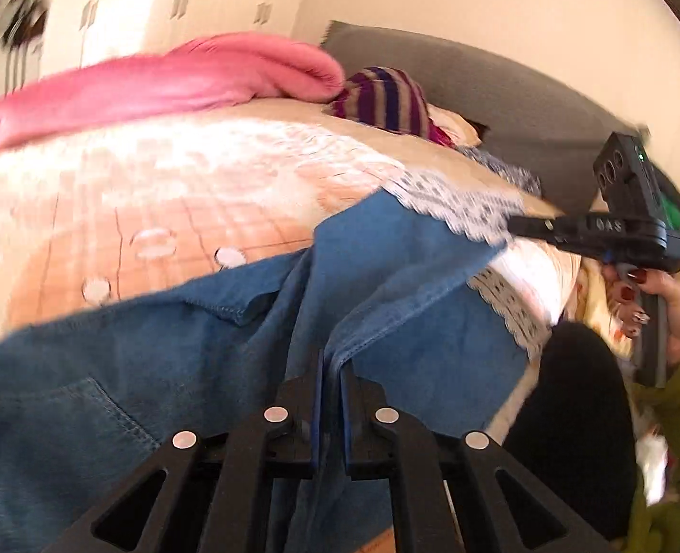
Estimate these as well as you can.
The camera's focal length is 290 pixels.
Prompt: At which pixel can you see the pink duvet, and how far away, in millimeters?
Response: <142, 85>, 517 millimeters

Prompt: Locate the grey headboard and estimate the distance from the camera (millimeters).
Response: <476, 104>, 1160 millimeters

